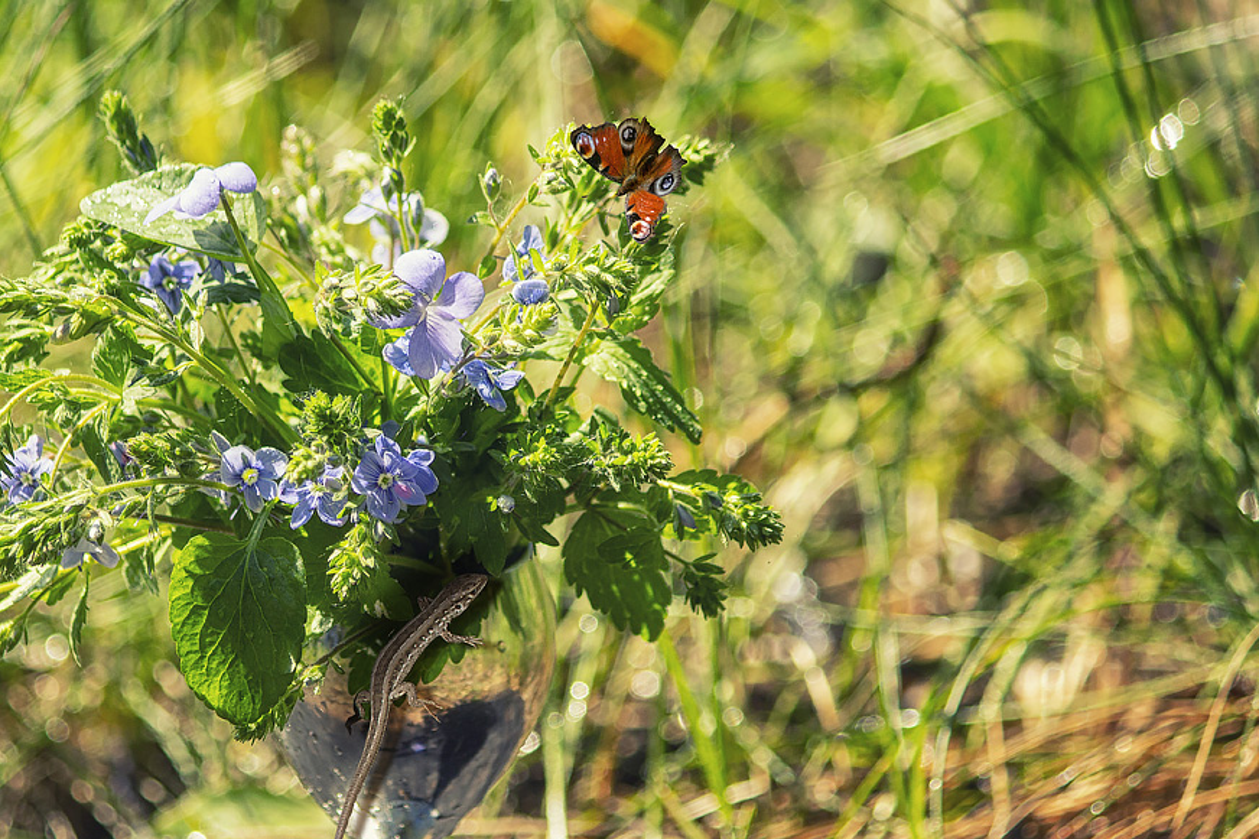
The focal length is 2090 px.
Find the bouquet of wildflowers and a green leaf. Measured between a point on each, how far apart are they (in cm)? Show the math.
Bouquet of wildflowers: at (303, 419), depth ≈ 36.1 cm
Green leaf: at (238, 624), depth ≈ 36.4 cm
Offset across the image ≈ 3.7 cm
Depth offset = 36.4 - 36.1 = 0.3 cm
Total distance = sqrt(offset across the image^2 + depth offset^2) = sqrt(3.7^2 + 0.3^2) = 3.7 cm
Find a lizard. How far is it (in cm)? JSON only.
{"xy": [399, 688], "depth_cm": 38.3}
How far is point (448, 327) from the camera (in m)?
0.358
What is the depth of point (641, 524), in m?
0.382
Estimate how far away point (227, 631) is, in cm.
36.4
